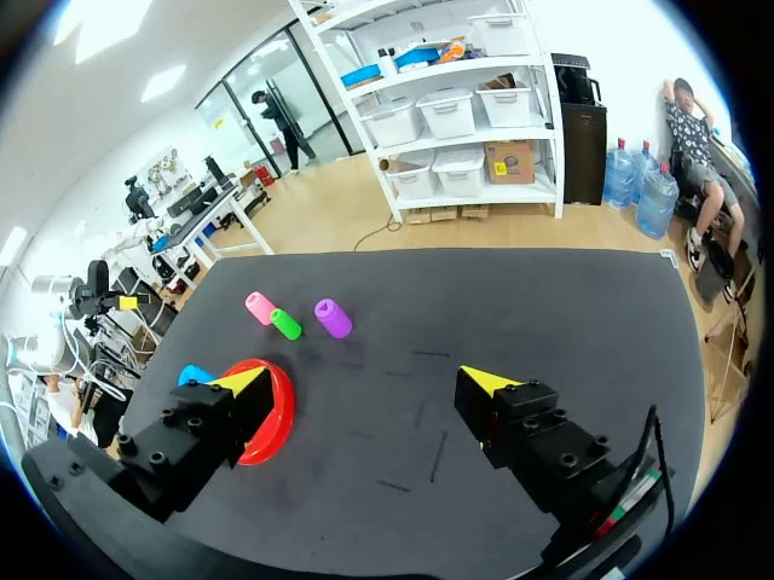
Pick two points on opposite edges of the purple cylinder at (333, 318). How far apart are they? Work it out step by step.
True size: about 6.0 cm
Opposite edges: (319, 302), (347, 335)
Size in pixels = sqrt((347 - 319)^2 + (335 - 302)^2) = 43 px
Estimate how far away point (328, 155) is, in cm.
351.4
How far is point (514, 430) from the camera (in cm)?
5.9
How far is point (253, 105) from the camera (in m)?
3.006
